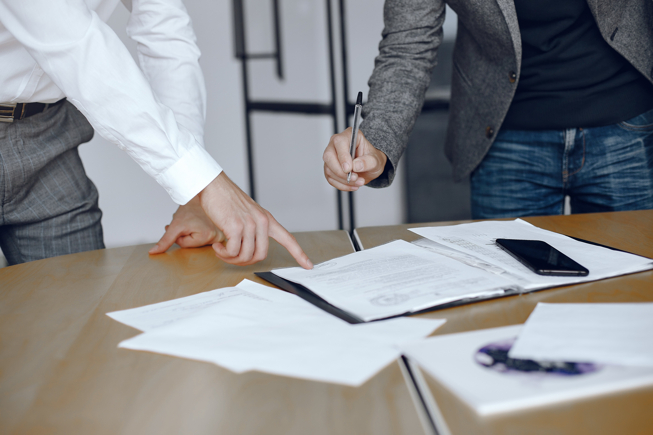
Q: If you stretched a string from the shirt cuff located at (189, 175) straight to the spot at (18, 116), how long would it be?
A: 357 millimeters
Q: If you stretched a string from the ballpoint pen located at (355, 132) straight to the black smartphone located at (542, 257), how long would it be?
A: 368 millimeters
Q: If you stretched a string from the spot at (540, 67) straight to the spot at (604, 43), how long would it be?
A: 115 millimeters
Q: i need the depth for the ballpoint pen located at (355, 132)
A: 1019 millimeters
Q: Please tell me the depth of the black smartphone located at (542, 257) as seen from the camera.
A: 797 millimeters
Q: Is the spot at (604, 43) more in the foreground than the shirt cuff located at (189, 175)? Write 1 for yes and 0 for no.
A: 0
Q: What's the camera depth reading for the spot at (540, 67)?
A: 1196 millimeters
